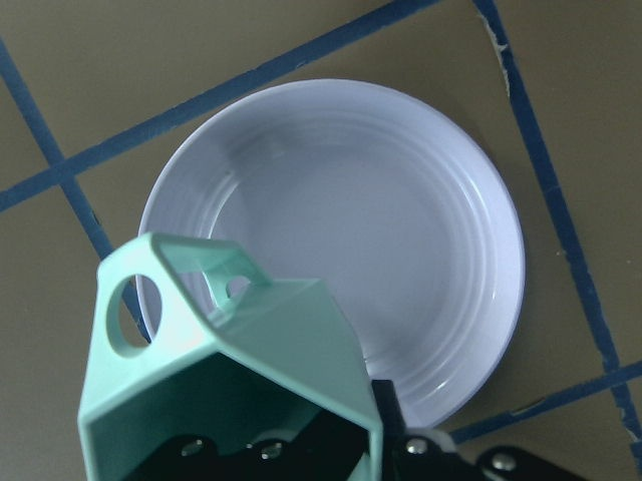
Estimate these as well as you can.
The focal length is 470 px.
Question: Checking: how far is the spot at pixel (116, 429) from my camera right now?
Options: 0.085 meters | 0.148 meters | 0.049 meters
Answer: 0.148 meters

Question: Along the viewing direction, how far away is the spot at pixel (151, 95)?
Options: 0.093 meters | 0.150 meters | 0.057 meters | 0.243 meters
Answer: 0.243 meters

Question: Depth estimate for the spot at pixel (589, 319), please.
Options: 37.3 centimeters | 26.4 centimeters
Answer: 26.4 centimeters

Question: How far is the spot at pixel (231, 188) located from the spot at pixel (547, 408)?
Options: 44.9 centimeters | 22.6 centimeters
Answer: 22.6 centimeters

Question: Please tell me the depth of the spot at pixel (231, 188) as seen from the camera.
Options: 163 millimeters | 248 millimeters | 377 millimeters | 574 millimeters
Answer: 248 millimeters

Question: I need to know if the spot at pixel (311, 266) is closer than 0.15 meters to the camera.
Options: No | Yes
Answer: No

